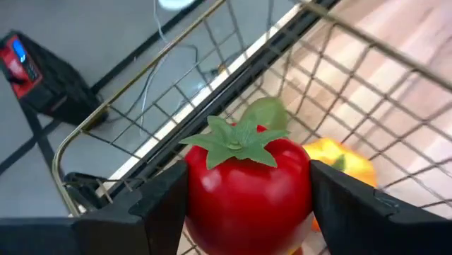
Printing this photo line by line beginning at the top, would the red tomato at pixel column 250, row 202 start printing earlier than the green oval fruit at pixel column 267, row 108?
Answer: no
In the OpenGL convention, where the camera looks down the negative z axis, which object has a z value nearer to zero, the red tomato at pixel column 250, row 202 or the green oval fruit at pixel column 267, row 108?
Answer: the red tomato
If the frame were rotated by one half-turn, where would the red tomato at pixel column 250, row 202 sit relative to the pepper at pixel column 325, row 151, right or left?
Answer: right
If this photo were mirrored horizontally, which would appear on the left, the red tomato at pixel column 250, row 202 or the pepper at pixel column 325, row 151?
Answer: the pepper
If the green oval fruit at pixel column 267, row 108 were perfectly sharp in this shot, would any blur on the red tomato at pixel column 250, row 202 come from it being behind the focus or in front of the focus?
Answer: in front of the focus
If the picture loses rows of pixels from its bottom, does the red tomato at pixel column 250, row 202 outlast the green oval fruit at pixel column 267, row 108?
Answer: no
